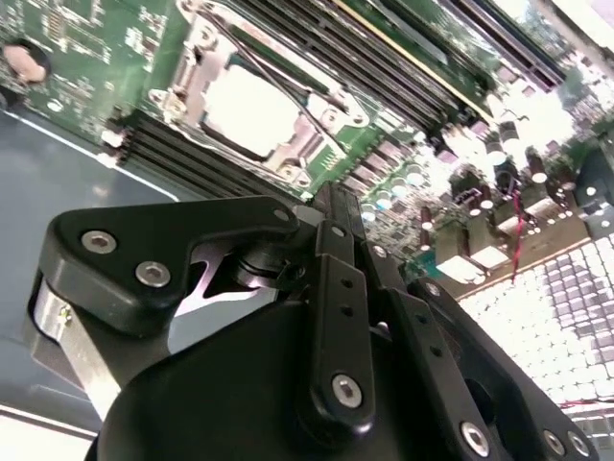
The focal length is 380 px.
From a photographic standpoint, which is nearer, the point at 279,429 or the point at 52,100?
the point at 279,429

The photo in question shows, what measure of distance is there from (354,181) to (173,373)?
17.4cm

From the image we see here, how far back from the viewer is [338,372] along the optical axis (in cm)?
6.7

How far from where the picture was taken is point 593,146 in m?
0.18

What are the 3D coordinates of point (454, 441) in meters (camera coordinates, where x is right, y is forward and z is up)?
(0.025, 0.063, -0.036)

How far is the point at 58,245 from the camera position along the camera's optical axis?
70 mm

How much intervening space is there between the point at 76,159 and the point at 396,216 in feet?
0.67

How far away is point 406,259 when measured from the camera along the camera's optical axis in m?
0.28

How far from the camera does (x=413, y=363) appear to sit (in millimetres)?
80

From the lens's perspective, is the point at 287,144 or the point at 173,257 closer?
the point at 173,257

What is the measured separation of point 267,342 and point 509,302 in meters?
0.18

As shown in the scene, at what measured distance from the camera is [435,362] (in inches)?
3.13

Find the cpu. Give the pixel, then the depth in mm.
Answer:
(250,109), 194 mm

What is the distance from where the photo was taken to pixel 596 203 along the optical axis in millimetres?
180

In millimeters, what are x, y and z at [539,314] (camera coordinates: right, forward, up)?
(116, 187, -43)

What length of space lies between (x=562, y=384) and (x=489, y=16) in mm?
153

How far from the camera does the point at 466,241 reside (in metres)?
0.23

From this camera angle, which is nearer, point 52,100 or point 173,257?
point 173,257
